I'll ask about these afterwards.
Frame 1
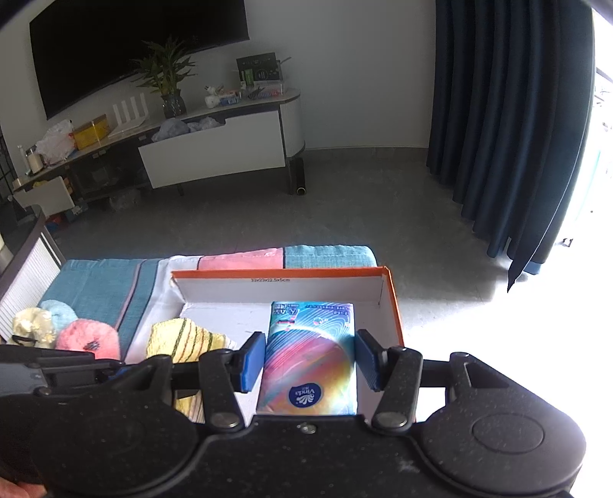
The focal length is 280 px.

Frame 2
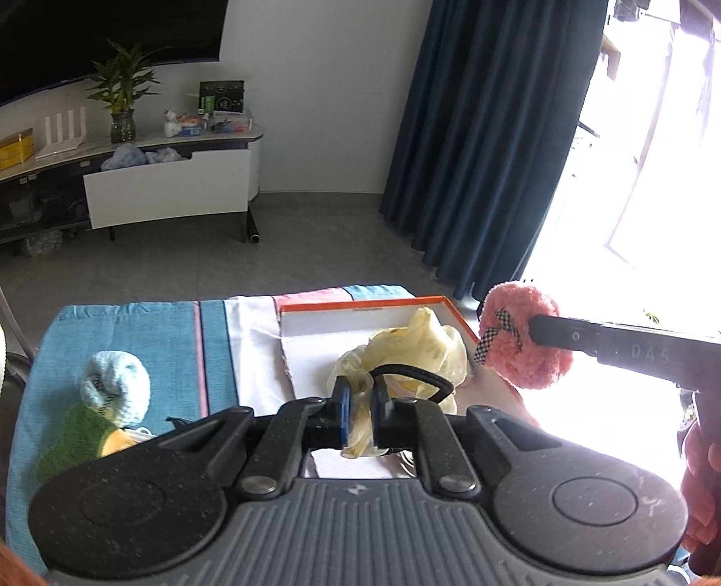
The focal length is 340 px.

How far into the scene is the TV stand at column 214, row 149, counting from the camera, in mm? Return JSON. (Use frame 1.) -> {"result_mm": 998}
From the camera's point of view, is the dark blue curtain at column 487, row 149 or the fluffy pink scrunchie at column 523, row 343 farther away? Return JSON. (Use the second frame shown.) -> {"result": "dark blue curtain"}
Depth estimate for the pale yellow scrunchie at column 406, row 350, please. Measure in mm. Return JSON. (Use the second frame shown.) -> {"result_mm": 145}
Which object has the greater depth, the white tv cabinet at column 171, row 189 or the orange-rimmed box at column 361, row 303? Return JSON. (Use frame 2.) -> {"result": "white tv cabinet"}
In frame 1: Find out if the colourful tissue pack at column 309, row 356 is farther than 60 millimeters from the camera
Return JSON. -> {"result": true}
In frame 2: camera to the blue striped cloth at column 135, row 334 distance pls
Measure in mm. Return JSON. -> {"result_mm": 362}
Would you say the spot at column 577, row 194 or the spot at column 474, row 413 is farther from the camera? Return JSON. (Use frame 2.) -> {"result": "spot at column 577, row 194"}
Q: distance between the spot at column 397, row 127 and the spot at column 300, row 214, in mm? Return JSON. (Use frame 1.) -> {"result_mm": 788}
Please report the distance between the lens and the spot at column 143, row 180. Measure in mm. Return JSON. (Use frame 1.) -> {"result_mm": 1222}
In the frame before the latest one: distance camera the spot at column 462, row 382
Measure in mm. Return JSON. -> {"result_mm": 67}
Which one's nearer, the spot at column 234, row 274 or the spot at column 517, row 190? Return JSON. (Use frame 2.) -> {"result": "spot at column 517, row 190"}
